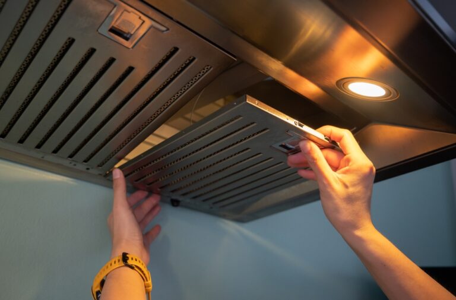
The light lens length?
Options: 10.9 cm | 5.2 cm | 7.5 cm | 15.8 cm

5.2 cm

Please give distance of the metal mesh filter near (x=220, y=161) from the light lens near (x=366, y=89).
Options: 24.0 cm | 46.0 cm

24.0 cm

